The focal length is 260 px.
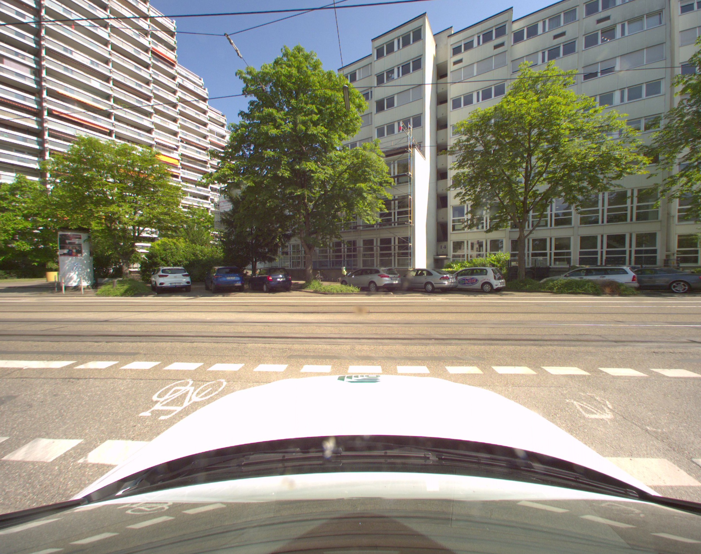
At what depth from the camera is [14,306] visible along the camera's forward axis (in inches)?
437

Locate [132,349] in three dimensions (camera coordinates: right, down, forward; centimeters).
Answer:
(-421, 137, 495)

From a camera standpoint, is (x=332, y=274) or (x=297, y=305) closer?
(x=297, y=305)

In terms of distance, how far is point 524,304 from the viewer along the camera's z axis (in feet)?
32.8

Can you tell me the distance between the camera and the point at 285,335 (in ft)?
18.8

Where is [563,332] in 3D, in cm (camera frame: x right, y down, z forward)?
(454, 123, 571)

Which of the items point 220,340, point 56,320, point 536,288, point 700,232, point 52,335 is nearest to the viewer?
point 220,340

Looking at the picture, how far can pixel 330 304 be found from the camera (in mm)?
10356

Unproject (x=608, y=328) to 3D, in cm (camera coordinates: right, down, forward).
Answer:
(581, 120, 602)

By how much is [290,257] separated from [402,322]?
2568cm

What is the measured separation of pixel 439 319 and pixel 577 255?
2503cm

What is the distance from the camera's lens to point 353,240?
86.4 ft

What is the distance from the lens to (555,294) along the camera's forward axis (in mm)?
13872

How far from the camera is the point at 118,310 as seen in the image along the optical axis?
9348 millimetres

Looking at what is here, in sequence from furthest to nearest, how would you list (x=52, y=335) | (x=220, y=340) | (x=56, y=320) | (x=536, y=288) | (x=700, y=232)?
(x=700, y=232)
(x=536, y=288)
(x=56, y=320)
(x=52, y=335)
(x=220, y=340)

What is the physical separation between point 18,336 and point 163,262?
19.8 meters

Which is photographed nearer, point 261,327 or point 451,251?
point 261,327

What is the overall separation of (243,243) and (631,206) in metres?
32.3

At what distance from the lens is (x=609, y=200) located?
86.4 ft

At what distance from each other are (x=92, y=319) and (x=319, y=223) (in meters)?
11.7

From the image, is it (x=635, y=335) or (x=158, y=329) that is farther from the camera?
(x=158, y=329)

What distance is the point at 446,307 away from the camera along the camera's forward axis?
941 centimetres

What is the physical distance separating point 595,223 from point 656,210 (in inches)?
156
